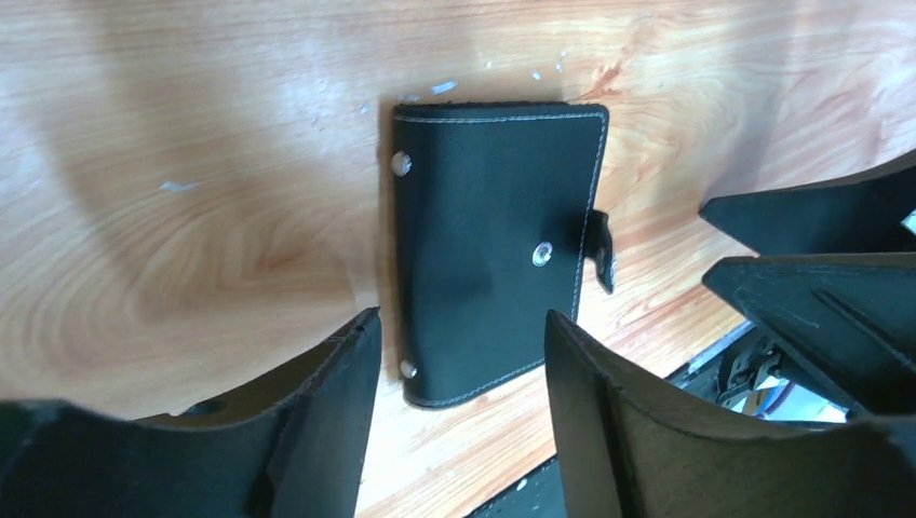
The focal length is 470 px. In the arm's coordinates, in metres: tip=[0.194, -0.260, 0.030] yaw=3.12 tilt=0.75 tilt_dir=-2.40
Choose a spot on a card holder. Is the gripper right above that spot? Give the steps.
Card holder: at (494, 162)
Spot straight below the gripper: (448, 308)
Error right in the picture ≈ 0.014 m
Error up in the picture ≈ 0.047 m
Picture right, in the arm's axes = (cos(yaw), sin(yaw)) = (cos(3.12), sin(3.12)) = (-1.000, 0.022)
Picture up, in the arm's axes = (-sin(yaw), cos(yaw)) = (-0.022, -1.000)
Move = error right × picture right + error up × picture up = 0.014 × (-1.000, 0.022) + 0.047 × (-0.022, -1.000) = (-0.015, -0.047) m
Goal = tip + move = (0.194, -0.260) + (-0.015, -0.047) = (0.179, -0.307) m
Length of the move = √((-0.015)² + (-0.047)²) = 0.049 m
Lined up (within 0.02 m)? 0.049 ≥ 0.02, so no
